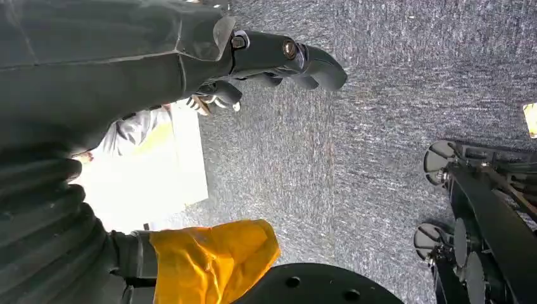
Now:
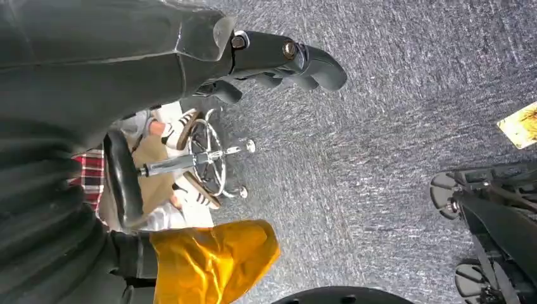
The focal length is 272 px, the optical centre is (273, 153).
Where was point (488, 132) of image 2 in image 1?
[509, 112]
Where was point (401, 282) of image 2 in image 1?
[365, 223]
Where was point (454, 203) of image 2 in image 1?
[445, 174]
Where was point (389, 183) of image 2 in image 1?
[387, 135]
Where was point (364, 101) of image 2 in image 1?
[392, 42]
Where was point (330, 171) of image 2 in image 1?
[331, 108]
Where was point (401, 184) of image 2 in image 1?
[399, 140]
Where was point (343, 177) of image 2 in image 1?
[343, 117]
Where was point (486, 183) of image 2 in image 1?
[484, 164]
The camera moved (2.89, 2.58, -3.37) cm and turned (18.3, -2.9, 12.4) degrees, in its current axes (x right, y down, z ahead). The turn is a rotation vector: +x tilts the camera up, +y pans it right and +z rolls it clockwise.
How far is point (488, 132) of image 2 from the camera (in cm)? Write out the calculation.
Same point in image 1: (509, 112)
Lens distortion: small
Corrected for the turn = (509, 112) rotated by (-18.3, 2.9, -12.4) degrees = (522, 146)
Parallax in x = 522 − 488 = 34 px
Pixels from centre = 522 − 273 = 249 px
Depth = (focal length × move right − pixels from centre × move ahead) ÷ parallax = (272 × 2.89 − 249 × (-3.37)) ÷ 34 = (786.08 − (-839.13)) ÷ 34 = 1625.21 ÷ 34 = 47.8 cm
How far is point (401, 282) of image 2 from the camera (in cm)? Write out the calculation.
Same point in image 1: (365, 223)
Lens distortion: small
Corrected for the turn = (365, 223) rotated by (-18.3, 2.9, -12.4) degrees = (420, 301)
Parallax in x = 420 − 401 = 19 px
Pixels from centre = 420 − 273 = 147 px
Depth = (focal length × move right − pixels from centre × move ahead) ÷ parallax = (272 × 2.89 − 147 × (-3.37)) ÷ 19 = (786.08 − (-495.39)) ÷ 19 = 1281.47 ÷ 19 = 67.4 cm
